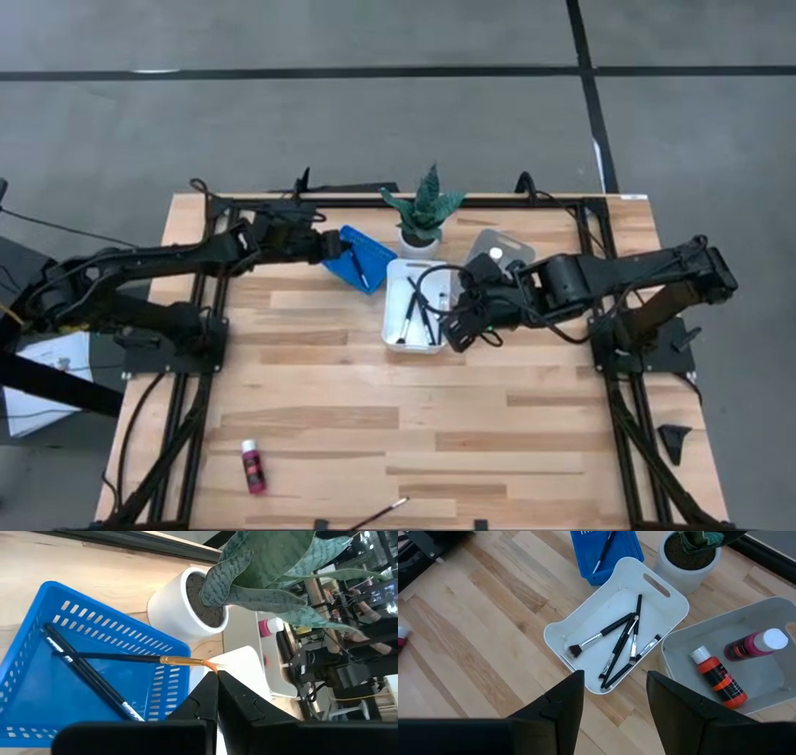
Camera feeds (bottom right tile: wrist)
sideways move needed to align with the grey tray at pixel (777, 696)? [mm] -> It's 257 millimeters to the right.
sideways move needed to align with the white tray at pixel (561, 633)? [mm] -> It's 73 millimeters to the left.
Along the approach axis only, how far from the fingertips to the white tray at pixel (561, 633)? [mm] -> Approximately 238 millimeters.
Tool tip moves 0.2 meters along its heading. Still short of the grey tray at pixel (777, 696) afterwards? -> No
